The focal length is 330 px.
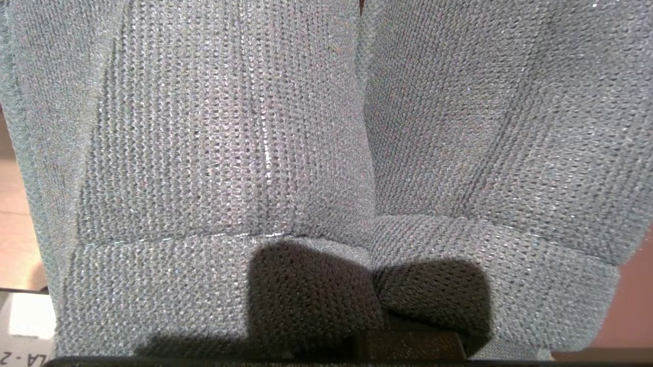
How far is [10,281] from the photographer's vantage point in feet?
2.03

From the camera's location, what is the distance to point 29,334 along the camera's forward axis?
0.37 m

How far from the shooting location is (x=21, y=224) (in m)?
0.67

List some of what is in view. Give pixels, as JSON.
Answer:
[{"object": "grey knit slippers", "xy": [327, 153]}]

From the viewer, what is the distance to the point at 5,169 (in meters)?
0.71

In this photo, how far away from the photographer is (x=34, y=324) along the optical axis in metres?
0.38
